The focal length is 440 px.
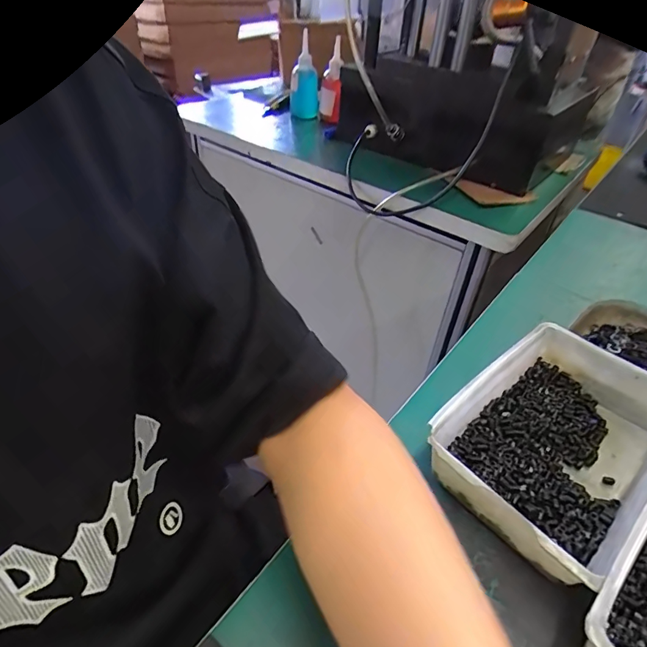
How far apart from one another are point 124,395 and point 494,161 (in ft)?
2.759

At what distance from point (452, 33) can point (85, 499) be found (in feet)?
2.734

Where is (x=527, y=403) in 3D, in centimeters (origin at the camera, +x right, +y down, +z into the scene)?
(18.1, 7.1, 39.1)

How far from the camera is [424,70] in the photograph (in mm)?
822

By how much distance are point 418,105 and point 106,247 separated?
82.2cm

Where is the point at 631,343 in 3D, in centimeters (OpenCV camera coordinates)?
(30.9, 2.1, 44.0)

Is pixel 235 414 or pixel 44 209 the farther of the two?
pixel 235 414

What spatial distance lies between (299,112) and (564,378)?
0.833 metres

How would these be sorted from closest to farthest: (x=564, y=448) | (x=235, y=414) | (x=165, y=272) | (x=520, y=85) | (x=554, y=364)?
(x=165, y=272)
(x=235, y=414)
(x=564, y=448)
(x=554, y=364)
(x=520, y=85)

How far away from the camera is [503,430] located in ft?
1.193

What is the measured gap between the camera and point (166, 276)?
7.65 inches

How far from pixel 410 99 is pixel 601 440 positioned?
71.2 centimetres

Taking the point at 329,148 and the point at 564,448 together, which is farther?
the point at 329,148

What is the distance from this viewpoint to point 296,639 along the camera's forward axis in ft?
0.891

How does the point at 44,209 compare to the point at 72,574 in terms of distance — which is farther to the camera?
the point at 72,574

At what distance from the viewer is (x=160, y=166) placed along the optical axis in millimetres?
206

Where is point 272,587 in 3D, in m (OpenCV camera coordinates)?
(-0.034, 0.175, 0.291)

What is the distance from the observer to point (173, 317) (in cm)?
19.7

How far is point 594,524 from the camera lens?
309 millimetres

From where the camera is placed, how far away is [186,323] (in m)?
0.202

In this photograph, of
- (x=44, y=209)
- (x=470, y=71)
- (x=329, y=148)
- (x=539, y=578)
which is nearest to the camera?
(x=44, y=209)

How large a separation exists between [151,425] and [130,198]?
128mm

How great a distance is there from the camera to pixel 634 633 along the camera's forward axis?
0.841 feet
